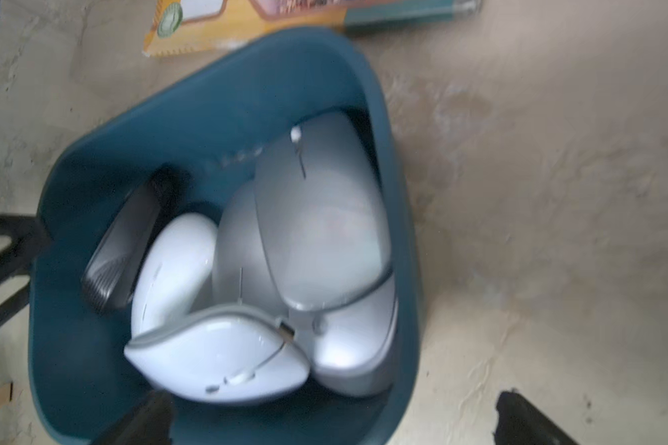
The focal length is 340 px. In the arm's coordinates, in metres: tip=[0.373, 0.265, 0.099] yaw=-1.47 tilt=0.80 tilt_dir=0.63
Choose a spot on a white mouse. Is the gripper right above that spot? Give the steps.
White mouse: at (177, 268)
Going straight down, the gripper lands at: (413, 366)
Error right in the picture ≈ -0.131 m
Error up in the picture ≈ 0.045 m
Picture right, in the arm's axes = (cos(yaw), sin(yaw)) = (cos(-1.47), sin(-1.47)) = (0.101, -0.995)
Picture up, in the arm's axes = (-sin(yaw), cos(yaw)) = (0.995, 0.101)
Move = error right × picture right + error up × picture up = -0.131 × (0.101, -0.995) + 0.045 × (0.995, 0.101) = (0.032, 0.135) m
Goal = tip + move = (0.373, 0.265) + (0.032, 0.135) = (0.405, 0.400) m
Distance to move = √(0.032² + 0.135²) = 0.139 m
Lined up (within 0.02 m)? 0.139 ≥ 0.02, so no
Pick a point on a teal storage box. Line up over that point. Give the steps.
Teal storage box: at (204, 126)
Going straight down, the gripper lands at: (413, 366)
Error right in the picture ≈ -0.108 m
Error up in the picture ≈ 0.123 m
Picture right, in the arm's axes = (cos(yaw), sin(yaw)) = (cos(-1.47), sin(-1.47)) = (0.101, -0.995)
Picture up, in the arm's axes = (-sin(yaw), cos(yaw)) = (0.995, 0.101)
Move = error right × picture right + error up × picture up = -0.108 × (0.101, -0.995) + 0.123 × (0.995, 0.101) = (0.111, 0.120) m
Goal = tip + move = (0.373, 0.265) + (0.111, 0.120) = (0.484, 0.385) m
Distance to move = √(0.111² + 0.120²) = 0.163 m
Lined up before the move (within 0.02 m)? 0.163 ≥ 0.02, so no
